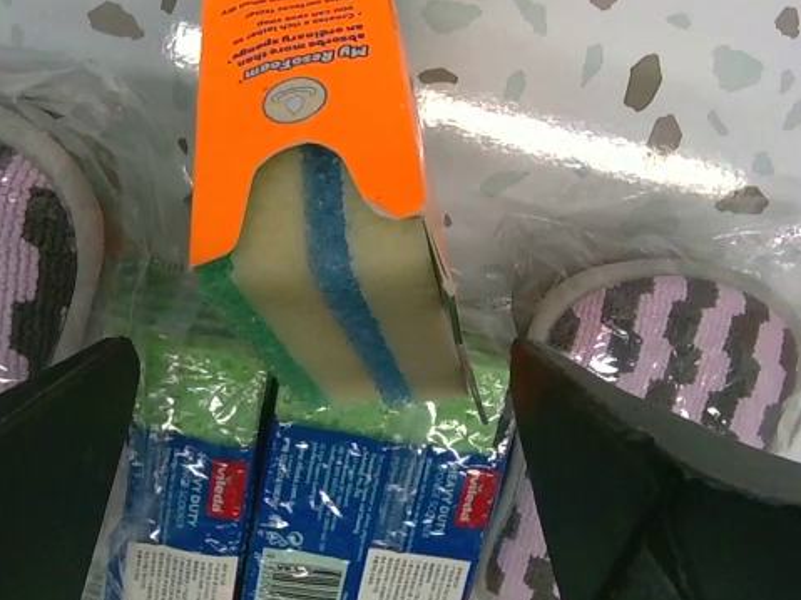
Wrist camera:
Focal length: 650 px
> Picture a shutter sliding down over the image from the top. Which gets covered first: the blue-green packs at (313, 522) or the orange pack at (290, 87)?
The orange pack.
> If the camera may only move in a straight line, which of the blue-green packs at (313, 522) or the orange pack at (290, 87) is the shorter trip to bump?
The orange pack.
> Moving the blue-green packs at (313, 522) and the orange pack at (290, 87) only sideways so that one eclipses the other as seen from the camera, which gets eclipsed, the orange pack at (290, 87) or the blue-green packs at (313, 522)?
The blue-green packs.
